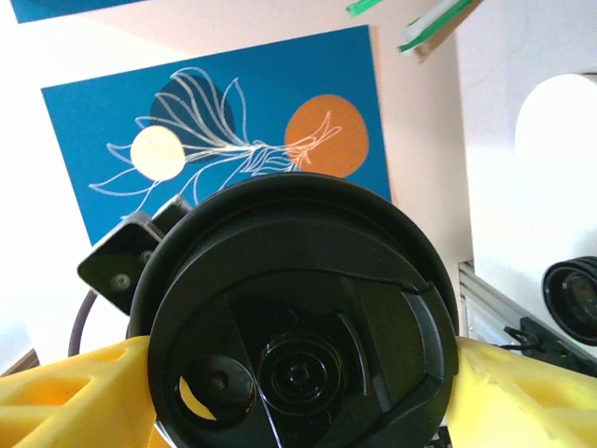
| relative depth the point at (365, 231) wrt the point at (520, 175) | -43.5 centimetres |
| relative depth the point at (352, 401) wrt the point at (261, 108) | -60.2 centimetres |
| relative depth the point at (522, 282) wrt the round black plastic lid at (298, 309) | 47.6 centimetres |
